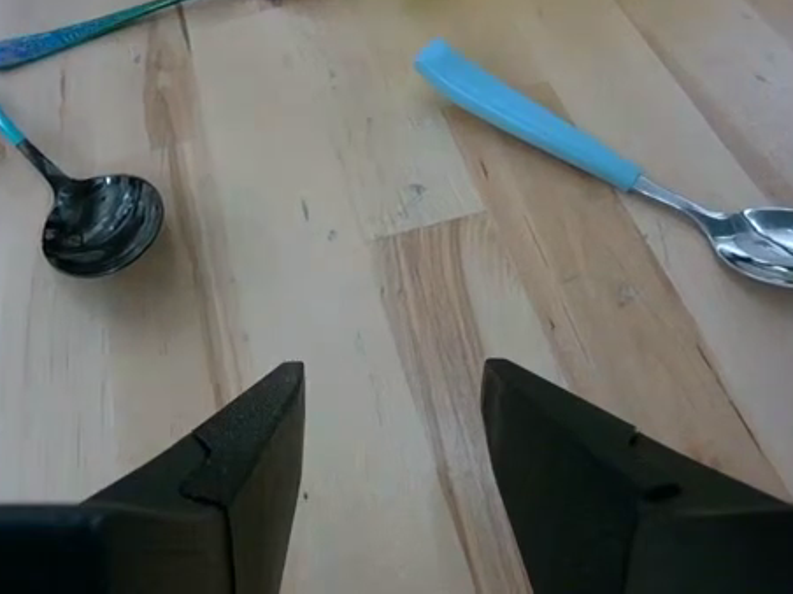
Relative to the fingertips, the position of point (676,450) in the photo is lower.
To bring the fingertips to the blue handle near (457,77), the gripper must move 30 mm right, 56 mm up and 119 mm forward.
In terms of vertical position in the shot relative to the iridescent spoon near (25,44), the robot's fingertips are further down.
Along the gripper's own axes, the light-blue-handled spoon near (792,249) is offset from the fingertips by 118 mm right, 10 mm up and 59 mm forward.
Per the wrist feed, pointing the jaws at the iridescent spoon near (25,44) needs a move up.
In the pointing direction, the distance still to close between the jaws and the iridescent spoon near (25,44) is 171 mm.
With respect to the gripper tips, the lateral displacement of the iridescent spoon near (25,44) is 151 mm left.
